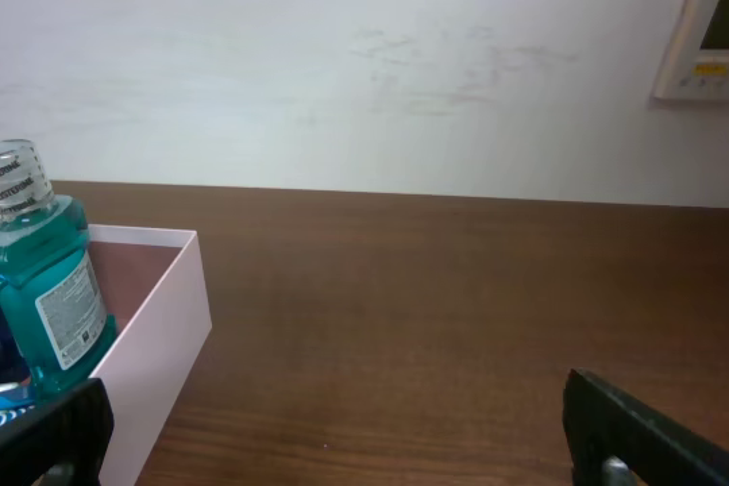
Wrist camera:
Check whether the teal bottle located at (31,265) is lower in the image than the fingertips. no
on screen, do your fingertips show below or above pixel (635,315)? below
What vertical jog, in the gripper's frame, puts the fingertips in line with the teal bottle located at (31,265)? 4.0 cm down
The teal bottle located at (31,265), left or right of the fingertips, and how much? 16.0 cm left
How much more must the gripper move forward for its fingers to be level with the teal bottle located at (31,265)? about 14.0 cm
